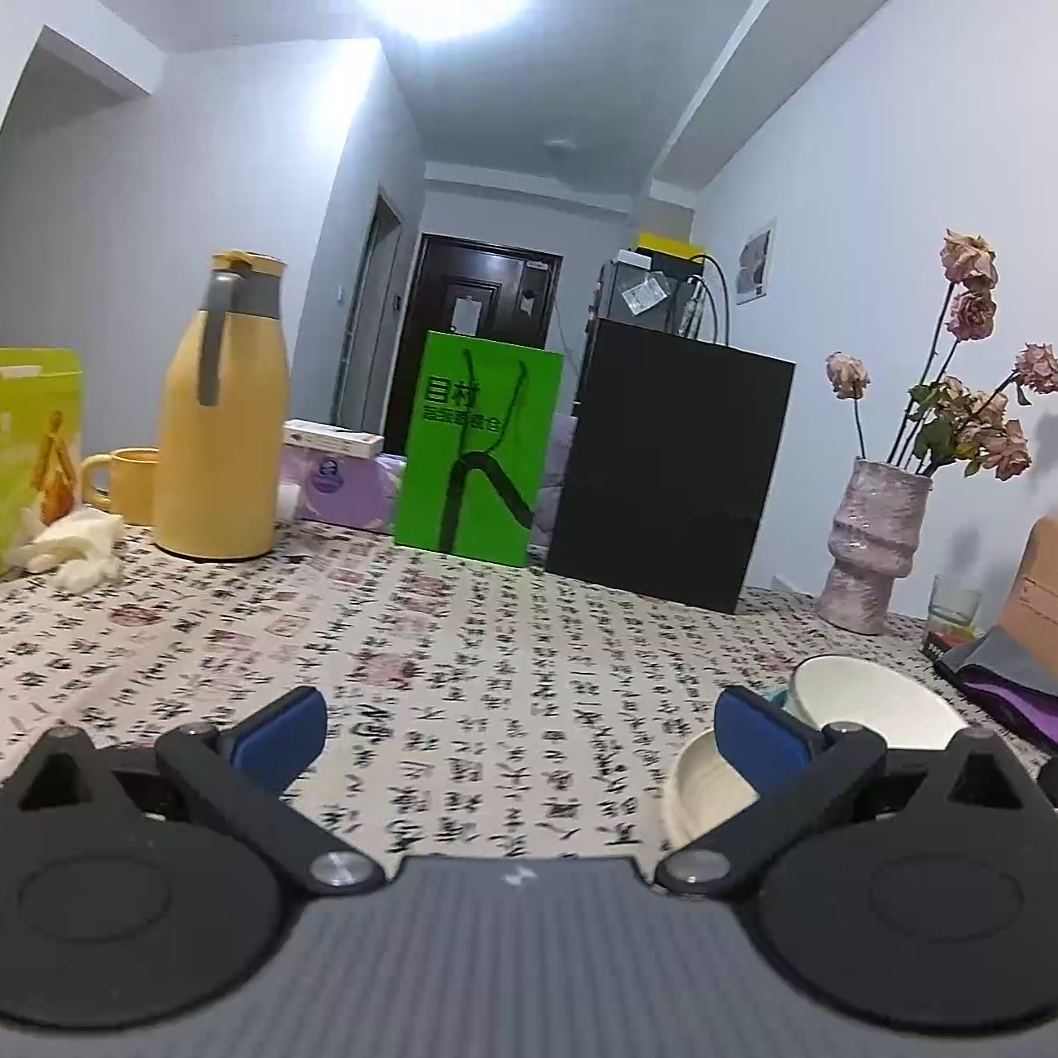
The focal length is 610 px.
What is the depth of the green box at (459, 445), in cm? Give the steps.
Actual size: about 17.7 cm
Edges: (409, 436), (543, 461)
Size in the image = sqrt((543 - 409)^2 + (461 - 436)^2) = 136 px
Depth = focal length * actual size / size in the image = 610 * 17.7 / 136 = 79.4 cm
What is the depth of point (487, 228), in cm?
484.1
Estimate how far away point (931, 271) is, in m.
1.161
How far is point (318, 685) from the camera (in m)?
0.411
